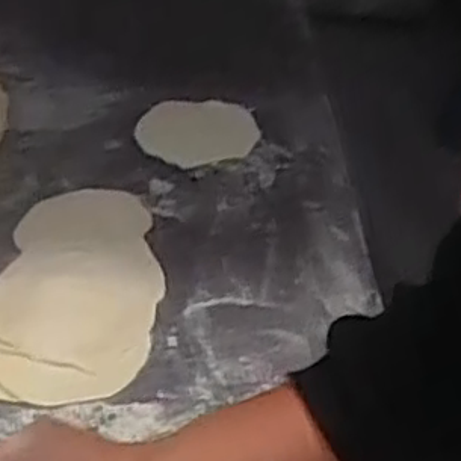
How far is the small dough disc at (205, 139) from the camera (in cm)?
94.0
